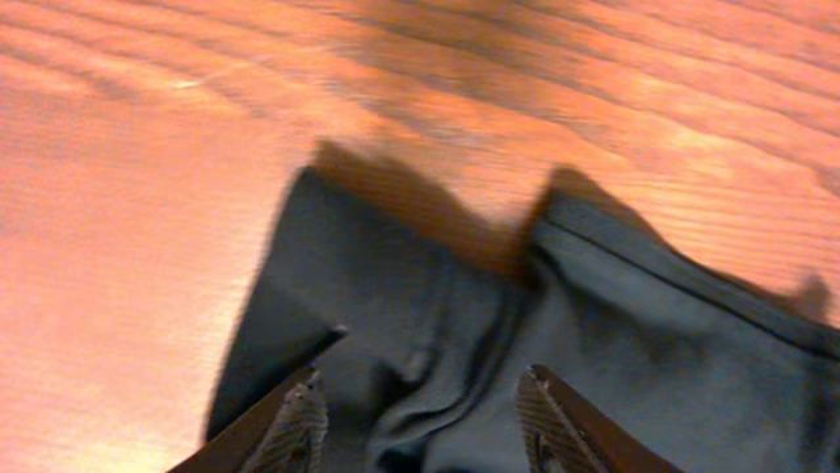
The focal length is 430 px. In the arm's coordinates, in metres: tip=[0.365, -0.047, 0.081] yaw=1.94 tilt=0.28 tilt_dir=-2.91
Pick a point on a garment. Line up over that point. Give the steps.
Garment: at (704, 368)
Spot straight below the gripper: (414, 292)
Offset right in the image ~ 0.123 m
Offset up in the image ~ -0.036 m
Image right, in the arm's axes = (cos(yaw), sin(yaw)) = (cos(1.94), sin(1.94)) = (-0.361, 0.933)
Image up, in the arm's axes = (-sin(yaw), cos(yaw)) = (-0.933, -0.361)
Move = offset right * image right + offset up * image up = 0.123 * (-0.361, 0.933) + (-0.036) * (-0.933, -0.361) = (-0.011, 0.128) m
Target = tip + move = (0.365, -0.047) + (-0.011, 0.128) = (0.354, 0.081) m
Length of the move = sqrt((-0.011)**2 + 0.128**2) = 0.128 m
Lined up before the move (within 0.02 m)? 0.128 >= 0.02, so no
